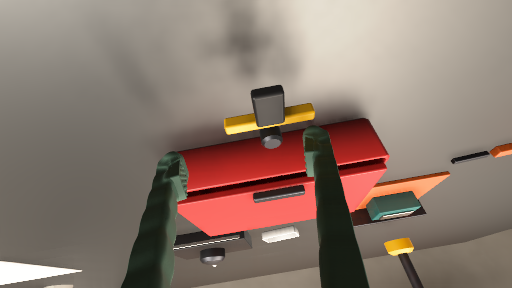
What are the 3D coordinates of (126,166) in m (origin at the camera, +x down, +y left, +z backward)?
(0.026, 0.147, -0.249)

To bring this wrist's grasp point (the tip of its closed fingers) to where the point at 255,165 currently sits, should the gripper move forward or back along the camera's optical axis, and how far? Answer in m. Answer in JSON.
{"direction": "forward", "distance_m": 0.041}

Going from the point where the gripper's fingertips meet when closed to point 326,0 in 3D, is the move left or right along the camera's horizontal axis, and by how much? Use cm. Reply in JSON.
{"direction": "right", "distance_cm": 5.2}

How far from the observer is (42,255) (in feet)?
1.599

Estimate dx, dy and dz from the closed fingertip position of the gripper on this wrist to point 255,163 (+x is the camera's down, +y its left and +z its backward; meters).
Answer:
(0.012, -0.009, -0.042)

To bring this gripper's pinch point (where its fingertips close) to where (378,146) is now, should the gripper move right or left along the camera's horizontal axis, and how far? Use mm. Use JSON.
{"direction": "right", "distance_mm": 126}

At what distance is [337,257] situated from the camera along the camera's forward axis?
64 mm

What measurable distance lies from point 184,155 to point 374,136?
19.3 cm

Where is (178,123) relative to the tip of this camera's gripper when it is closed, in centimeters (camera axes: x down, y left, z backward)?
(-2.6, 6.3, -3.0)

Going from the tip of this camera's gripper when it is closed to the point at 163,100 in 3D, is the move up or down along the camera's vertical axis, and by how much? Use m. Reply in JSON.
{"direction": "up", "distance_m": 0.042}

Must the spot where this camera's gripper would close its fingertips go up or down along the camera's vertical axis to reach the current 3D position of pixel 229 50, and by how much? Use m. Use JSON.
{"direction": "up", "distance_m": 0.071}

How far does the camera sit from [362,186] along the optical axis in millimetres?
236

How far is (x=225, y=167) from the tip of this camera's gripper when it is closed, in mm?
51

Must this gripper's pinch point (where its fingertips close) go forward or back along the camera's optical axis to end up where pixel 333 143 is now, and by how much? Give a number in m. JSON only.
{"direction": "forward", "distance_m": 0.044}

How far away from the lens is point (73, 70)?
148mm

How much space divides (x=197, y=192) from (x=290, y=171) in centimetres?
15.3

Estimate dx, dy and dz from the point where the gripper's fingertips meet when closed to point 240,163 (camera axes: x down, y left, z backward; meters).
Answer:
(0.012, 0.006, -0.044)

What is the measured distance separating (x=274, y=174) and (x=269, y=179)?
111mm

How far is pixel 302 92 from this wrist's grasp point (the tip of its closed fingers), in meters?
0.075

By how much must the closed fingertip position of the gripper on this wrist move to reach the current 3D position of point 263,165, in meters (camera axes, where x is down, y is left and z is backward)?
(0.014, -0.016, -0.039)
